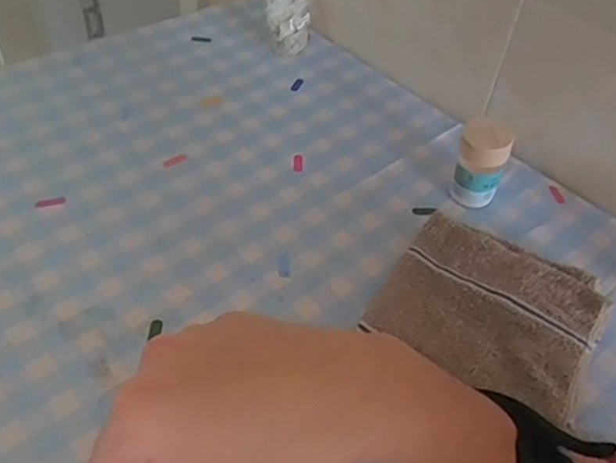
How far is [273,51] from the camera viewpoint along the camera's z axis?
2.598 ft

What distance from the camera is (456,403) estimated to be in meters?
0.244

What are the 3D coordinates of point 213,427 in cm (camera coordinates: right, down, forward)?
(-3.4, 7.1, 21.5)

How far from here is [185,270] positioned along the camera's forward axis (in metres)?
0.548

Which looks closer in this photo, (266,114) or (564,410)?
(564,410)

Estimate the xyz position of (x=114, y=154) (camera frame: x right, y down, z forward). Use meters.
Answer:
(-0.211, -0.084, 0.648)

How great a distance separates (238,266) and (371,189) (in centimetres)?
17.2

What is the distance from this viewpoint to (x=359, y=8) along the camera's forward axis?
2.452ft

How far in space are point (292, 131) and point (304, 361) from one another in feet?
1.618

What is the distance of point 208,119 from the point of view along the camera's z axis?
27.38 inches

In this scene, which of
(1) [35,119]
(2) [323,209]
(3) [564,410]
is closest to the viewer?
(3) [564,410]

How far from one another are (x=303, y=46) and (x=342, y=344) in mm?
633

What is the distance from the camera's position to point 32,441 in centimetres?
42.0

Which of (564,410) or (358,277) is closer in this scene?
(564,410)

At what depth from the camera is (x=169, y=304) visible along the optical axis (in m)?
0.518

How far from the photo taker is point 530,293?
0.500 metres

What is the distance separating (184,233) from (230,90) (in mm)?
235

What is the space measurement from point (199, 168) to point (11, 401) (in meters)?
0.295

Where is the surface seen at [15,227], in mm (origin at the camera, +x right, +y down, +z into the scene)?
(-276, -4, 563)

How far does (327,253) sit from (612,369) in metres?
0.263

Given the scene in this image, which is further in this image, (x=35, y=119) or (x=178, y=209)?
(x=35, y=119)

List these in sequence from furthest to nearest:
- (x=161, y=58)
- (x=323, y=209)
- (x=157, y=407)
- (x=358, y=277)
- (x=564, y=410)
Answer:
(x=161, y=58)
(x=323, y=209)
(x=358, y=277)
(x=564, y=410)
(x=157, y=407)

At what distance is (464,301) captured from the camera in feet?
1.629
